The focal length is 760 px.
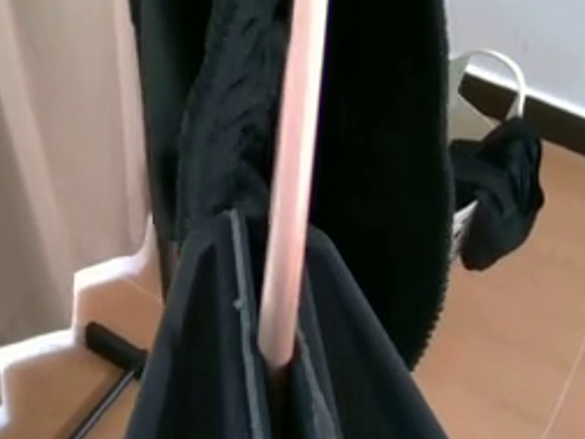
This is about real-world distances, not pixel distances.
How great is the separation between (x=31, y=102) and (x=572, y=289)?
997mm

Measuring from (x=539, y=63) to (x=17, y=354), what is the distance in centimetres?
114.4

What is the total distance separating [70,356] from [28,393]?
0.10 m

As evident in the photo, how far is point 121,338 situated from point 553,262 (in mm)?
810

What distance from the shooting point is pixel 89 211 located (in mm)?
1252

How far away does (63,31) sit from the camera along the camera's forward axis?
99.3cm

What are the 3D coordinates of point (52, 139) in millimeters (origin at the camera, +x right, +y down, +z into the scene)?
(-361, -121, 1111)

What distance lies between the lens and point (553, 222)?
60.54 inches

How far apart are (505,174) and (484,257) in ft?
0.45

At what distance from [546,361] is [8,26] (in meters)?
1.00

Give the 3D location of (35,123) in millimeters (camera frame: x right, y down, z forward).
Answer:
(-374, -141, 1077)

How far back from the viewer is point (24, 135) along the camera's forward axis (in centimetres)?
98.8

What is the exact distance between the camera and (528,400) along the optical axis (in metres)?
1.28

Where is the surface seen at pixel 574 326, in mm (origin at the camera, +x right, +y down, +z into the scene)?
(487, 189, 1378)

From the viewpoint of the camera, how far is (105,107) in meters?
1.11

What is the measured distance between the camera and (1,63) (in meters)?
0.89

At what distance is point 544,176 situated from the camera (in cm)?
161.6

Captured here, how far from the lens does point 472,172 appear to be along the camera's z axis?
1.16 meters
